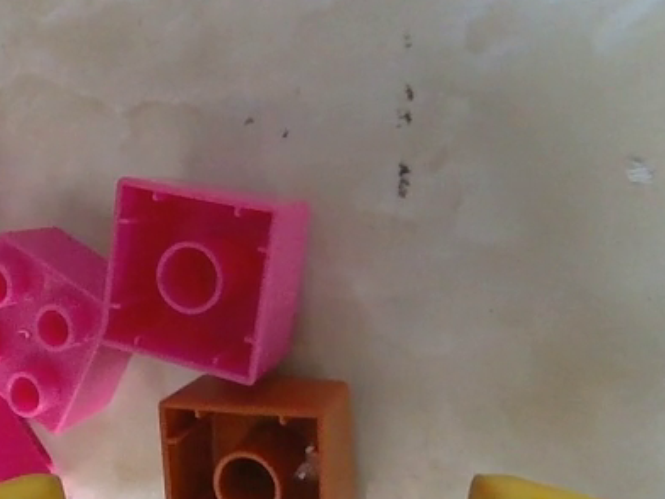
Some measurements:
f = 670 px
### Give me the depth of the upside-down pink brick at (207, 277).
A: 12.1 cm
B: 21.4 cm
A

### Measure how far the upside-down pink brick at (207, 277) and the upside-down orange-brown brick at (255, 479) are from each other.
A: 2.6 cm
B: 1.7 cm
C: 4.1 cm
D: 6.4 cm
C

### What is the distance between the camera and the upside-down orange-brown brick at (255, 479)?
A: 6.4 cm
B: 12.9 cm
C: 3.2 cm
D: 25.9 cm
B

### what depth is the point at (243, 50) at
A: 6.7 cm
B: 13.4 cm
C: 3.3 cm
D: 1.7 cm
B

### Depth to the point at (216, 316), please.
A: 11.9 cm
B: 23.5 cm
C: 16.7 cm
A

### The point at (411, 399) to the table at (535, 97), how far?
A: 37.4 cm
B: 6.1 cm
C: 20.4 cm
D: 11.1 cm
B

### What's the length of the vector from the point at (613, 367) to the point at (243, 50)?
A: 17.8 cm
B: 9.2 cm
B

